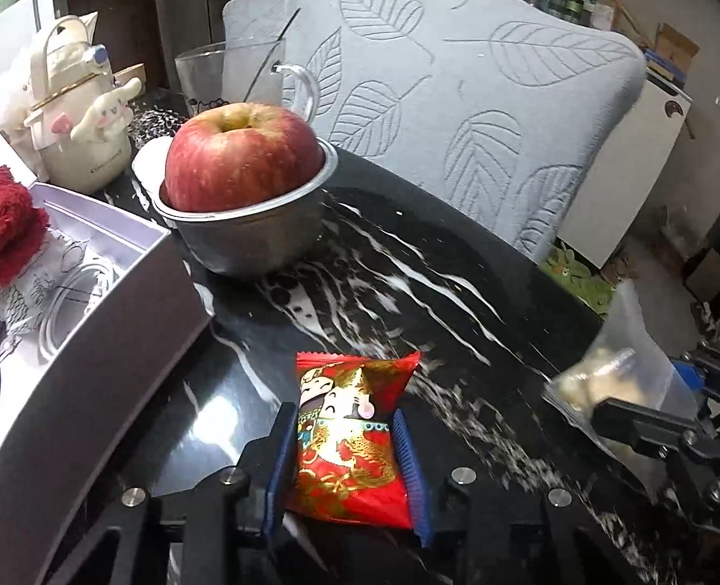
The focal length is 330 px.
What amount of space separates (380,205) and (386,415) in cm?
15.8

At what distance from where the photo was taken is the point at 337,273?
0.594ft

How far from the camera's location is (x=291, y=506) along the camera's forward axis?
89 mm

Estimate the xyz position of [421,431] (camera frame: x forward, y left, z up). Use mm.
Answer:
(97, -20, -44)

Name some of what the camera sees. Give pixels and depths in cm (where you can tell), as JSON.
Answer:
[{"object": "open lilac box", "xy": [92, 351], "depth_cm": 8.9}, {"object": "black marble table", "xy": [399, 286], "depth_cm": 17.8}, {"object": "apple", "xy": [243, 162], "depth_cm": 12.1}, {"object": "plush-covered kettle", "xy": [82, 125]}, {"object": "red snack packet", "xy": [351, 437], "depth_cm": 9.2}, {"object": "metal bowl", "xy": [254, 243], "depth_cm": 14.4}]

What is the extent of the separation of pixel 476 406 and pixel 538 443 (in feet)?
0.12

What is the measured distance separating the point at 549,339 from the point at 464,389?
0.217 ft

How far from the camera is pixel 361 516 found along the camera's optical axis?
3.15 inches

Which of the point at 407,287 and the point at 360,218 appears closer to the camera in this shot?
the point at 407,287

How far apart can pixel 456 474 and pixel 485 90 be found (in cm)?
33.5

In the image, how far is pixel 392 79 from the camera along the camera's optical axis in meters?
0.32

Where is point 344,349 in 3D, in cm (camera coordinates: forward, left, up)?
(15.0, 0.7, -2.6)

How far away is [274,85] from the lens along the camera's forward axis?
0.669 ft

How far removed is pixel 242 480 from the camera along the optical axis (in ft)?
0.23

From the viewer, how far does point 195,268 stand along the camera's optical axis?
0.581ft

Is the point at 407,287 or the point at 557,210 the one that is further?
the point at 557,210

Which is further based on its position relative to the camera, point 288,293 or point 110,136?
point 110,136

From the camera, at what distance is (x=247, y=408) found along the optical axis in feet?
0.42
